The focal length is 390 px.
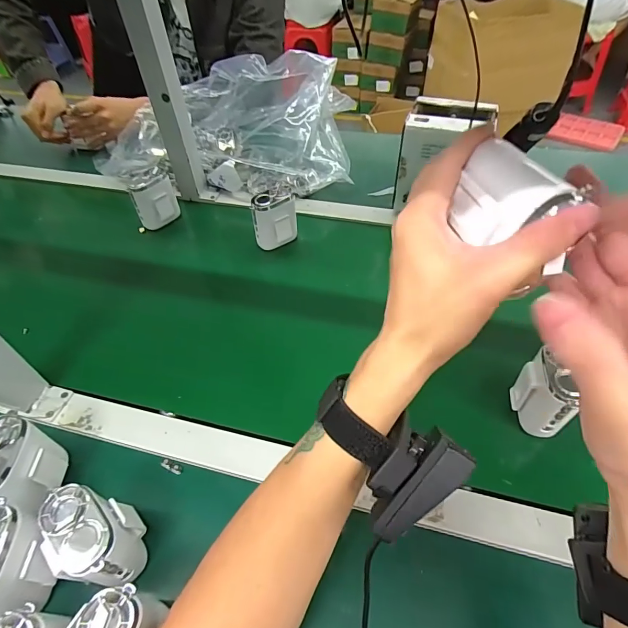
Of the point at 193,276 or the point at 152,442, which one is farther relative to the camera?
the point at 193,276

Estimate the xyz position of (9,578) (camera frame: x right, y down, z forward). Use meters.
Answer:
(-0.220, 0.192, 0.284)

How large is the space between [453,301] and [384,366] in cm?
5.5

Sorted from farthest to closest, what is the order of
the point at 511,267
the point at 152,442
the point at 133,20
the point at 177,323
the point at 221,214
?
1. the point at 221,214
2. the point at 177,323
3. the point at 133,20
4. the point at 152,442
5. the point at 511,267

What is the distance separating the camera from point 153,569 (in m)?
0.350

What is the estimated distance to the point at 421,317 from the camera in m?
0.216

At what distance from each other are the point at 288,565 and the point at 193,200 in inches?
25.35

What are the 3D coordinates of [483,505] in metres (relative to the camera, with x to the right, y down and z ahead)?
(0.159, 0.180, 0.368)

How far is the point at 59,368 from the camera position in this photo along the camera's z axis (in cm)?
47.0

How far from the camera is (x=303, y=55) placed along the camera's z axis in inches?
27.33

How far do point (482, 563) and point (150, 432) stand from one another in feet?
1.112

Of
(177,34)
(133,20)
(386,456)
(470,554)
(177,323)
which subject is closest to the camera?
(386,456)

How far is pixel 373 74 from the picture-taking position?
2.466 m

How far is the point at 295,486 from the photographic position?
0.782 feet

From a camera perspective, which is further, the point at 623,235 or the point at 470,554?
the point at 470,554

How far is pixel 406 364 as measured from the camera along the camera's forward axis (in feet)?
0.733

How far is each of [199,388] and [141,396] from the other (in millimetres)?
120

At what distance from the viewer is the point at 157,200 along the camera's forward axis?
642 millimetres

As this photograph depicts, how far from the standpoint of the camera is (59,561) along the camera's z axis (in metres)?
0.283

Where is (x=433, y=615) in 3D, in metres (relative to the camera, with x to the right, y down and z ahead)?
(0.095, 0.240, 0.312)

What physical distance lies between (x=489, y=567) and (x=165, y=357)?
0.525 meters

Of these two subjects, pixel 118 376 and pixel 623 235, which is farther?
pixel 118 376

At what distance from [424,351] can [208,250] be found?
0.642m
